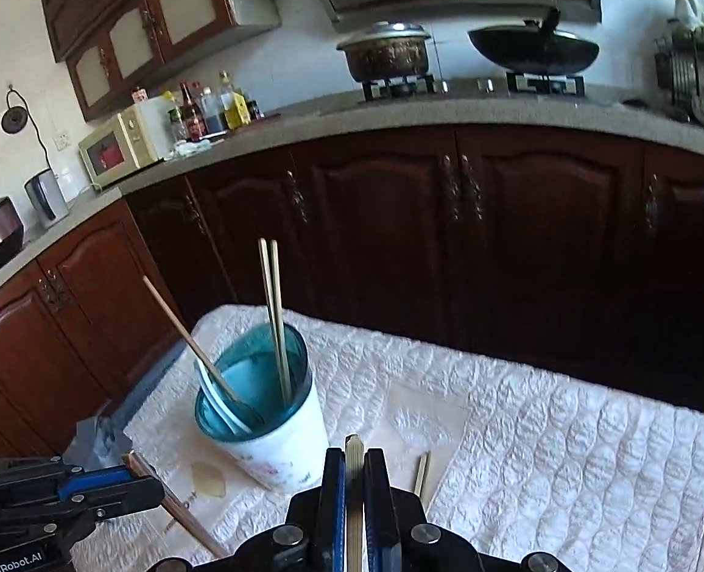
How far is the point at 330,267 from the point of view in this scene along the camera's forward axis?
1040 mm

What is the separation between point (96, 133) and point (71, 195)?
34.4cm

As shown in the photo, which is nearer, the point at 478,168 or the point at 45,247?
the point at 478,168

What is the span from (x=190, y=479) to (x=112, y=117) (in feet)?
4.940

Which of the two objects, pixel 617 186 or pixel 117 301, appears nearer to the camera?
pixel 617 186

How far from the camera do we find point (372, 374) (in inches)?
16.45

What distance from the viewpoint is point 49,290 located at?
95.2 cm

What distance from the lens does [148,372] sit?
1353mm

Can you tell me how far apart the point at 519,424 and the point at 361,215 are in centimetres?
68.0

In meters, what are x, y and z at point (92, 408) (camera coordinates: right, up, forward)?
(-0.971, -0.402, 1.098)

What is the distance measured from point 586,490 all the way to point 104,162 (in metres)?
1.904

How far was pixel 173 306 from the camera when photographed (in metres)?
1.452

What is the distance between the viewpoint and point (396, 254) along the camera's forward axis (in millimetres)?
937

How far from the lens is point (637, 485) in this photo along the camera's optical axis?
23.3 cm

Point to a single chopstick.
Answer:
(354, 543)

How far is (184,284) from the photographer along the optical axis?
4.444 feet

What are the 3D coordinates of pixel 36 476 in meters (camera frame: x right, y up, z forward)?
(-0.181, -0.095, 0.135)
